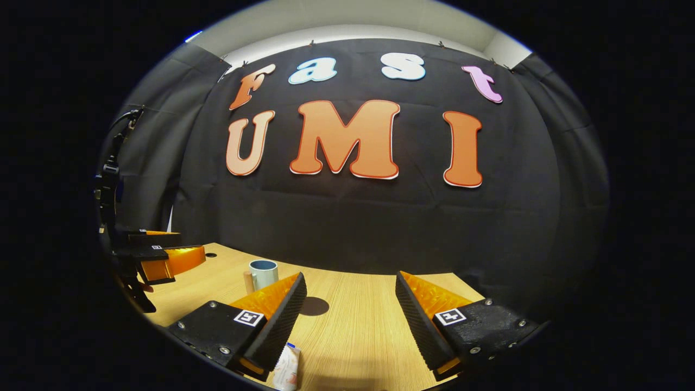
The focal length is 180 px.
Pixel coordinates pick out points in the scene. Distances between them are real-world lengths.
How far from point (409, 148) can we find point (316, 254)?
47.7 cm

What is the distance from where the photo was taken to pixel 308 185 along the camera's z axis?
52.9 centimetres

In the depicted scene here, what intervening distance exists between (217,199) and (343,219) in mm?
577

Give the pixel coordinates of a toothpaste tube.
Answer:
(286, 369)

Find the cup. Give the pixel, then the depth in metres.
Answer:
[264, 273], 0.320 metres

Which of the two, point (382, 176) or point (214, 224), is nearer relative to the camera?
point (382, 176)

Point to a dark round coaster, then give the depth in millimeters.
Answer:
(315, 306), 326 millimeters

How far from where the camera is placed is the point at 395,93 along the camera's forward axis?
466 millimetres

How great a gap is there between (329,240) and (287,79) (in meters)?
0.76

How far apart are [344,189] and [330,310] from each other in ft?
1.22

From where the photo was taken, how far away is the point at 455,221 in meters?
0.46

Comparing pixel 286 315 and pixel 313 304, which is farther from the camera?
pixel 313 304

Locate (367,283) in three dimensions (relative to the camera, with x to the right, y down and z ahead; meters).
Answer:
(0.051, 0.275, 0.456)

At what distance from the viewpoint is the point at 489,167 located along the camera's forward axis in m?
0.42

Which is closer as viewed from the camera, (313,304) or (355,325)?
(355,325)

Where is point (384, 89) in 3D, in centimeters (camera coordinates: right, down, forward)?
(11.9, -43.0, 47.3)

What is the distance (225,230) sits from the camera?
1.958 ft

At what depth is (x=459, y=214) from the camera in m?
0.45

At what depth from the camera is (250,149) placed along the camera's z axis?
57.1cm

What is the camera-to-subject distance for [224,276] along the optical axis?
359mm
